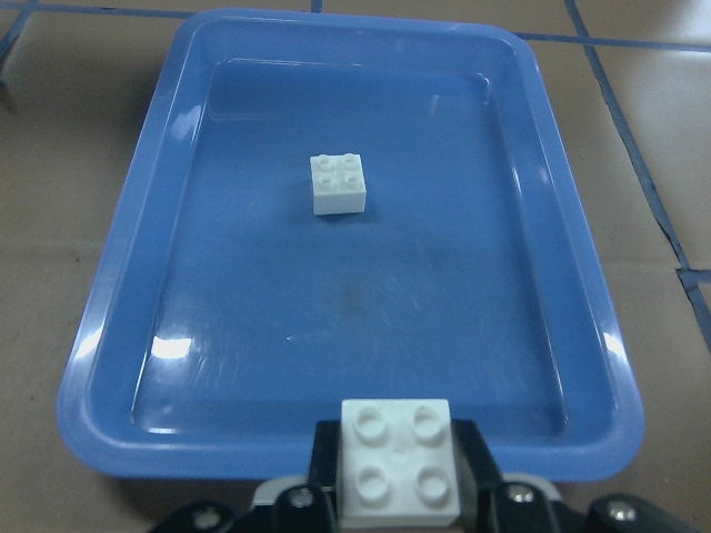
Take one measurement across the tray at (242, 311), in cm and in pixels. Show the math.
Physical size ≈ 26.1 cm
Edges: (107, 243), (593, 245)
Apparent size = sqrt((593 - 107)^2 + (245 - 243)^2) = 486 px
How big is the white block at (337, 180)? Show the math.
Physical size ≈ 3.7 cm
Edges: (336, 155), (340, 213)
Apparent size = sqrt((340 - 336)^2 + (213 - 155)^2) = 58 px
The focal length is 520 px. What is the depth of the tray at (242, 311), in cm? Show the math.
Depth = focal length * physical size / apparent size = 520 * 26.1 / 486 = 27.9 cm
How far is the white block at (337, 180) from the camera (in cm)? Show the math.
Depth = focal length * physical size / apparent size = 520 * 3.7 / 58 = 33.2 cm
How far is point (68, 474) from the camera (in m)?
0.23
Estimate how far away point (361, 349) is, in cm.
27.8
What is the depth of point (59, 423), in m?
0.21
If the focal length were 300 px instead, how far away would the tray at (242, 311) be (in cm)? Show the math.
Depth = focal length * physical size / apparent size = 300 * 26.1 / 486 = 16.1 cm
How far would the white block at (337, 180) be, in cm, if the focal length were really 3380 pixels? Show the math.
Depth = focal length * physical size / apparent size = 3380 * 3.7 / 58 = 215.6 cm
